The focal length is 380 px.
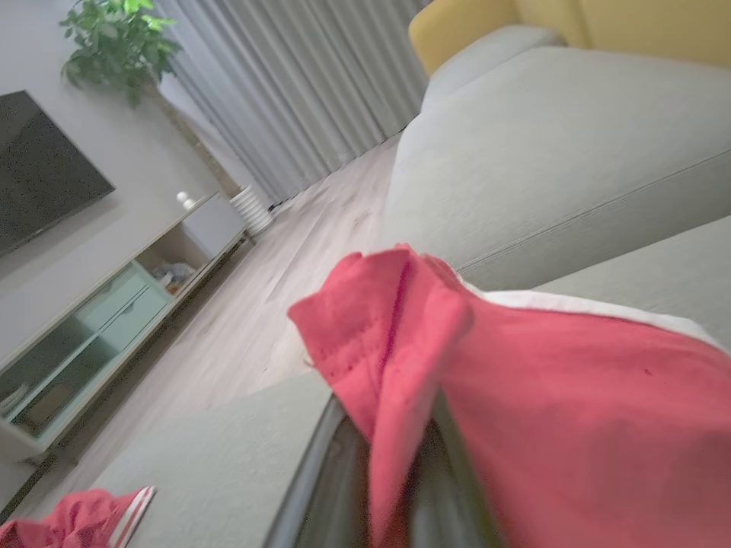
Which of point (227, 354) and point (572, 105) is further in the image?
point (227, 354)

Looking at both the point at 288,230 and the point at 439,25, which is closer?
the point at 439,25

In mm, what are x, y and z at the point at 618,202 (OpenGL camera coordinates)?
(265, 76, -385)

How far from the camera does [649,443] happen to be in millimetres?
118

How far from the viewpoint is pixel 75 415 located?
166.9 cm

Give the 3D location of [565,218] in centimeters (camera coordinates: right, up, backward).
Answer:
(22.0, 6.1, -40.7)

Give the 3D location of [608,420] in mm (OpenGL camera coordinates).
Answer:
(87, -53, -126)

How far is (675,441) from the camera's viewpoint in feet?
0.382

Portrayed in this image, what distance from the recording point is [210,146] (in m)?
3.539

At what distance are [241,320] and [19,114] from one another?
5.808 feet

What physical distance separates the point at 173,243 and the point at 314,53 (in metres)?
1.957

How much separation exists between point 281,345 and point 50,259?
164.7 cm

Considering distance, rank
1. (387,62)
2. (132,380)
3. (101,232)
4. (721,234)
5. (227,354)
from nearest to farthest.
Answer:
(721,234)
(227,354)
(132,380)
(101,232)
(387,62)

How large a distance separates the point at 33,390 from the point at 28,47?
2.236m

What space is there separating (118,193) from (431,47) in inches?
89.09

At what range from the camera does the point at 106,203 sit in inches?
99.97

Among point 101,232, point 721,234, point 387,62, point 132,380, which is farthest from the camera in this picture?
point 387,62

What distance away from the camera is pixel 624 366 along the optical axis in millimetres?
154

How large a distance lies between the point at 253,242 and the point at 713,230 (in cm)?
320.1

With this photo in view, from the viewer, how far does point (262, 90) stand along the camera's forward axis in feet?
11.511

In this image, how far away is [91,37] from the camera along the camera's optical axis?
2.632 meters

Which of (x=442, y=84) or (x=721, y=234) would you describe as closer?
(x=721, y=234)

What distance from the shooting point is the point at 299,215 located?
3054 mm
